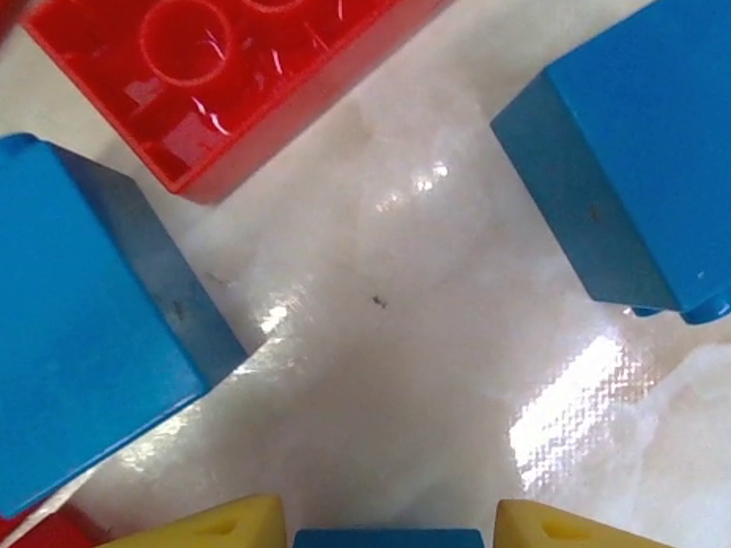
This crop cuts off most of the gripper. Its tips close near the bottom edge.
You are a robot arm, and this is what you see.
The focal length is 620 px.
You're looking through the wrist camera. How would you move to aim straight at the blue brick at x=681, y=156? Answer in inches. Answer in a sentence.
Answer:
To center the blue brick at x=681, y=156 on the tool axis, the gripper moves 2 inches right and 2 inches up.
